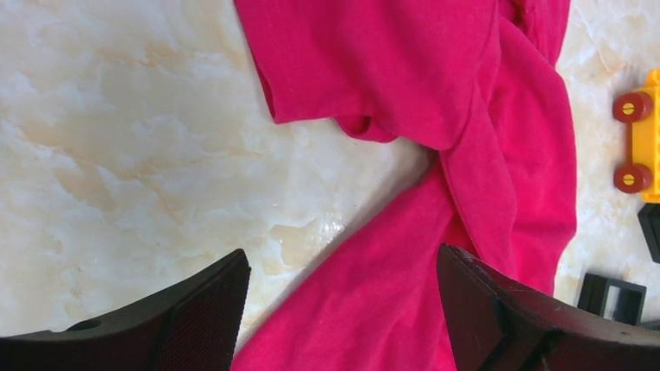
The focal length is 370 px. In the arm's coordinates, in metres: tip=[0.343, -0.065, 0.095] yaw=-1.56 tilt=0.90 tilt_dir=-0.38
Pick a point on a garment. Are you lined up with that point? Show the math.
Garment: pixel (430, 72)
Spot straight below the gripper: (288, 232)
Error right in the image ≈ 0.065 m
Error up in the image ≈ 0.089 m
Image right, in the arm's axes = (cos(yaw), sin(yaw)) = (cos(-1.56), sin(-1.56)) = (0.011, -1.000)
Image up, in the arm's axes = (-sin(yaw), cos(yaw)) = (1.000, 0.011)
Move = error right × image right + error up × image up = 0.065 × (0.011, -1.000) + 0.089 × (1.000, 0.011) = (0.090, -0.064) m
New position = tip + move = (0.343, -0.065) + (0.090, -0.064) = (0.433, -0.129) m
Distance to move = √(0.090² + (-0.064)²) = 0.110 m
Lined up (within 0.02 m)? 0.110 ≥ 0.02, so no
